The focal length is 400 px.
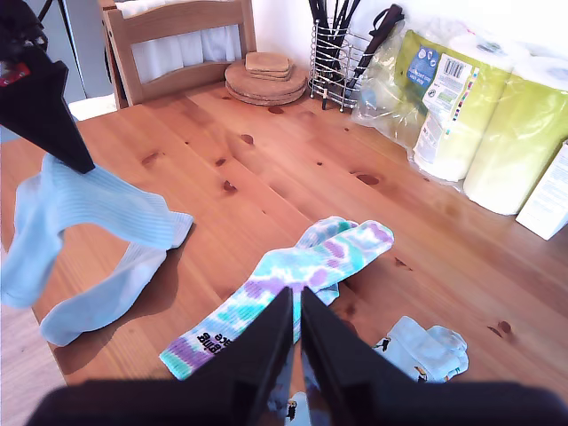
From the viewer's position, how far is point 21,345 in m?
1.203

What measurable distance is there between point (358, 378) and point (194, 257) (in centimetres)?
48.7

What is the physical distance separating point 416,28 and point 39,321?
2.280ft

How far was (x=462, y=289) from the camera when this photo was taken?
0.532 m

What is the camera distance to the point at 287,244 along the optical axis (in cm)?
57.2

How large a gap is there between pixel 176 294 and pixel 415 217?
1.236ft

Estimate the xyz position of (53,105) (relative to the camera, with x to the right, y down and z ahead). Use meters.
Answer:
(-0.166, -0.077, 0.283)

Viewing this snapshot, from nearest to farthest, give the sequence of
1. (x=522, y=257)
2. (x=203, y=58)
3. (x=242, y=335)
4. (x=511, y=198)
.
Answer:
1. (x=242, y=335)
2. (x=522, y=257)
3. (x=511, y=198)
4. (x=203, y=58)

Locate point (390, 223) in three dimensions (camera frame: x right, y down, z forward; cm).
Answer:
(15.6, 1.2, 62.1)

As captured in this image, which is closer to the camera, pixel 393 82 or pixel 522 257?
pixel 522 257

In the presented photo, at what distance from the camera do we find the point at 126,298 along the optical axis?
0.456 m

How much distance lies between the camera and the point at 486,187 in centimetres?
64.6

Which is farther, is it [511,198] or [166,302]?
[511,198]

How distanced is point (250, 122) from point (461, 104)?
39.7 centimetres

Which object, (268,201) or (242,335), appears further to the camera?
(268,201)

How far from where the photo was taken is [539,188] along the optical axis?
0.594 metres

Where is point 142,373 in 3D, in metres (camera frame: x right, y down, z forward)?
(-0.155, 0.165, 0.423)

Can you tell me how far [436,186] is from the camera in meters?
0.697

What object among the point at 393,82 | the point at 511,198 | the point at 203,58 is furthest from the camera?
the point at 203,58

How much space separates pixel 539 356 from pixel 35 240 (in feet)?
1.723

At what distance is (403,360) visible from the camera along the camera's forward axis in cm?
42.7

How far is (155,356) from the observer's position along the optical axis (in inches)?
17.22

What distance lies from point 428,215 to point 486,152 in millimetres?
131
